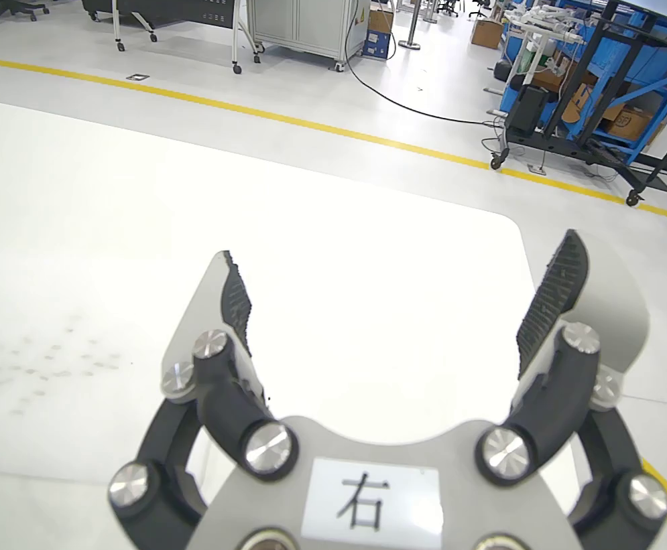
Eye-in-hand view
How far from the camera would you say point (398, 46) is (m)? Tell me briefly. In camera coordinates, point (398, 46) has a depth of 4.047 metres.
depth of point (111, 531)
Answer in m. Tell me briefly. Point (111, 531) is at a depth of 0.225 metres.
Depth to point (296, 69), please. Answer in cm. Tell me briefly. Point (296, 69) appears at a camera distance of 284.1 centimetres.
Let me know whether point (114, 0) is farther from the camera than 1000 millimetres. Yes.
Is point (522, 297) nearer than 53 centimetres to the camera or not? Yes.
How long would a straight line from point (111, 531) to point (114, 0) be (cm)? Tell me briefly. distance from point (111, 531) to point (114, 0) is roughly 367.1 centimetres
